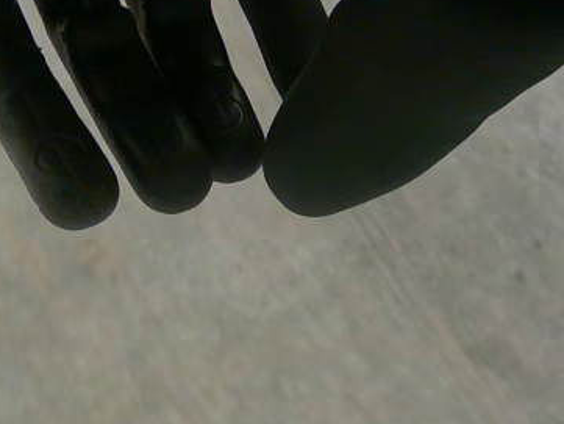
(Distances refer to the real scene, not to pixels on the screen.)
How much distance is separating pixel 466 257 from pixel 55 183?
0.563m

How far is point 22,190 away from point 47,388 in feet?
0.631

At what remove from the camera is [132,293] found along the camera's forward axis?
23.08 inches

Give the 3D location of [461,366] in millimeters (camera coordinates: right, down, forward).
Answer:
(178, 155, 624)

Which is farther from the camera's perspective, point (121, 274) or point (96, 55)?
point (121, 274)

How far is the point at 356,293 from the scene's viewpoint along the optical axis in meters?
0.617

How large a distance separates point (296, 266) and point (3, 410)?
0.311 metres

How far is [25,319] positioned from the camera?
0.570 metres

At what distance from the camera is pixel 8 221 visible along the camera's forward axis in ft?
1.891

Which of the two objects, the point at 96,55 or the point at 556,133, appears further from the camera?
the point at 556,133

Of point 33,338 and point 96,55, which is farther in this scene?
point 33,338

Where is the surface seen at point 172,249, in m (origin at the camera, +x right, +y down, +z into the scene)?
(-0.108, 0.037, 0.596)

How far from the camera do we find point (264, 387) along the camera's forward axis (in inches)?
23.42

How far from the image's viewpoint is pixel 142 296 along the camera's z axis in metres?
0.588

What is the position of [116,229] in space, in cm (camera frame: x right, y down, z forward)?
(-16.2, 1.7, 59.0)

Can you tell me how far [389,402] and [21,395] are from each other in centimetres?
35.7

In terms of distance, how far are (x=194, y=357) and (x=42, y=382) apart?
0.146 meters

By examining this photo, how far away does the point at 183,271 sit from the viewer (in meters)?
0.595

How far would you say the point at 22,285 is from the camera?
0.573 m

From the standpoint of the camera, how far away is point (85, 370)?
1.881 ft

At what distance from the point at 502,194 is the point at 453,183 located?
0.172 feet
